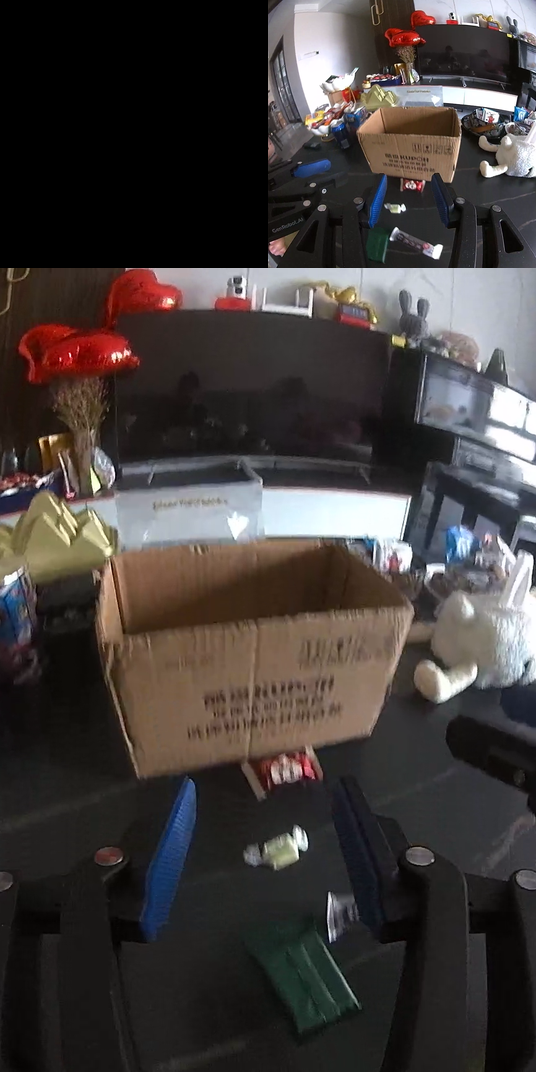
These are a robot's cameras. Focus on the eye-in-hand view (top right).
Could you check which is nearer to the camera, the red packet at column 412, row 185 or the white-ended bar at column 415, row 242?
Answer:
The white-ended bar is the nearer one.
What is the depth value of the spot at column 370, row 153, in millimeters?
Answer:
That's 312 mm.
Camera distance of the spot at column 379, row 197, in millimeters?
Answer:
Maybe 88 mm.
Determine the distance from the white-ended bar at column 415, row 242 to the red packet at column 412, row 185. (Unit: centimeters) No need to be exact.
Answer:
That's roughly 15 cm.
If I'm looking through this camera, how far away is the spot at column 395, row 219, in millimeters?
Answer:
246 mm from the camera.
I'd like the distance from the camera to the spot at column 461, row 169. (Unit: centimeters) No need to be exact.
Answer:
Its depth is about 34 cm.
